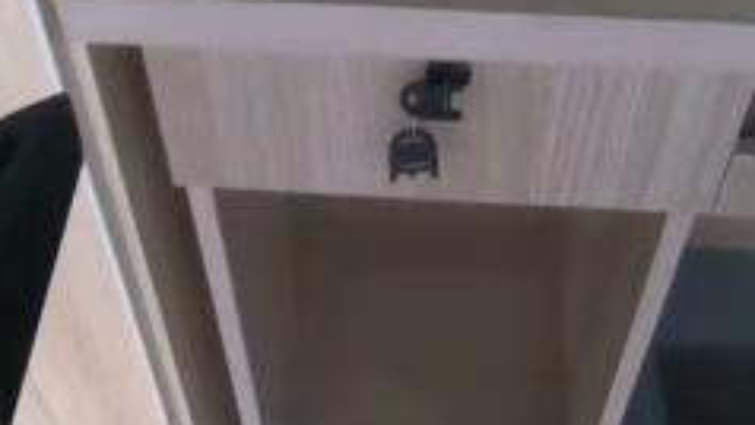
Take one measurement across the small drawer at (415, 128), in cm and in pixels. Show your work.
Real size ≈ 29.0 cm
Edge pixels: (160, 117), (730, 143)
Size in pixels = √((730 - 160)² + (143 - 117)²) = 571 px
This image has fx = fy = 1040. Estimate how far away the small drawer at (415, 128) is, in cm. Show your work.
Distance from the camera = focal length × real size / size in pixels = 1040 × 29.0 / 571 = 52.8 cm
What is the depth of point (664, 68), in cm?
46.2
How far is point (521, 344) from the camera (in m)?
1.001
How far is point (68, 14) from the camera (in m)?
0.466
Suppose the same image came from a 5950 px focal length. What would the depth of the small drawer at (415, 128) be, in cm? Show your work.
Distance from the camera = focal length × real size / size in pixels = 5950 × 29.0 / 571 = 302.2 cm
